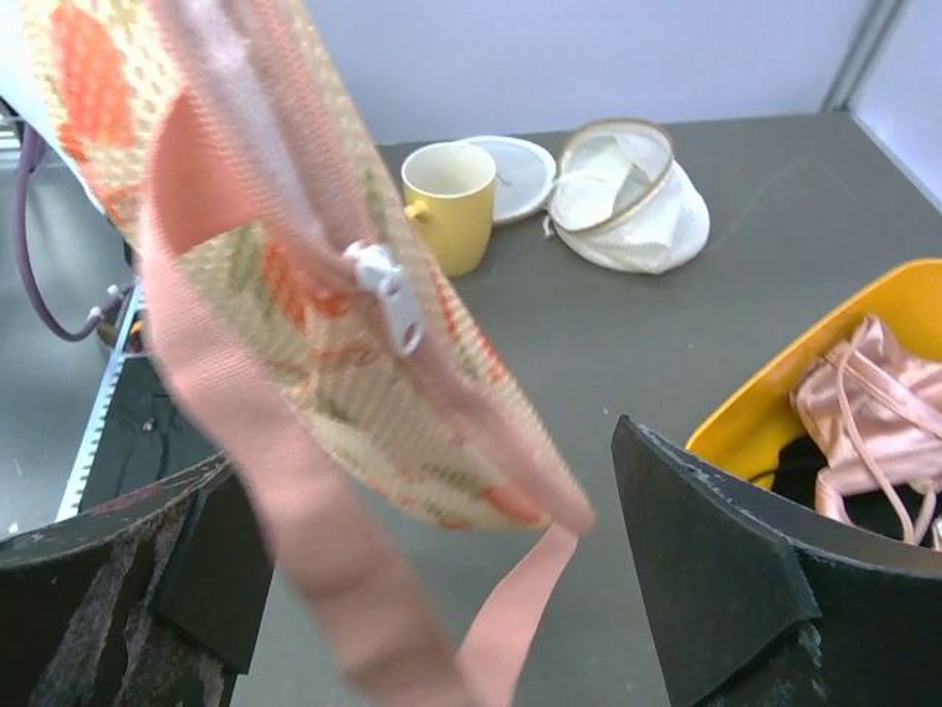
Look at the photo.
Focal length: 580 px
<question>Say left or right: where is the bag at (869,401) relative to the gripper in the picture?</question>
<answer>Right.</answer>
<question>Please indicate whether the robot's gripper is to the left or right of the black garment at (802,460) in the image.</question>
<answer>Left.</answer>
